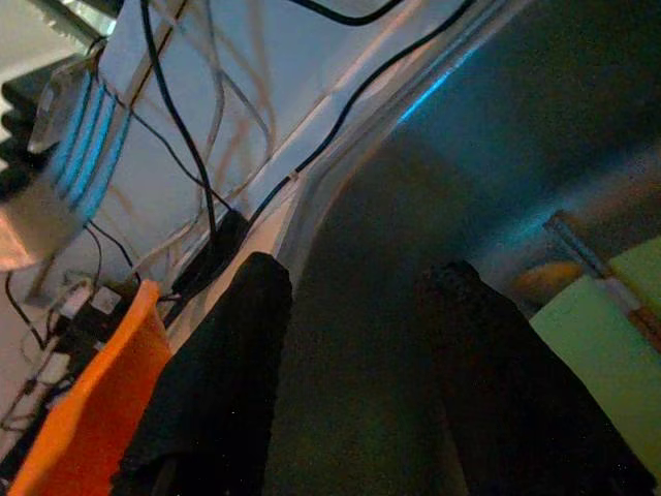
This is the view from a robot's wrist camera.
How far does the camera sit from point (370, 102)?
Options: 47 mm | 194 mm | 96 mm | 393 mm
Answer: 393 mm
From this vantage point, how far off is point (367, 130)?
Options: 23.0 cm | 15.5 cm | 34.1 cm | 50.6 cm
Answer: 34.1 cm
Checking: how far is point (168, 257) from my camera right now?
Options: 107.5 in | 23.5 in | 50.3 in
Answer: 23.5 in
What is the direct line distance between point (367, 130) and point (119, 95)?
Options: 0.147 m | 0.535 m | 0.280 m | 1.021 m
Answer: 0.280 m
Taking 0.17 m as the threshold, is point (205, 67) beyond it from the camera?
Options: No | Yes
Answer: Yes
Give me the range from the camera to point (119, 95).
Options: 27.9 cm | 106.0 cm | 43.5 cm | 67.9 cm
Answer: 43.5 cm
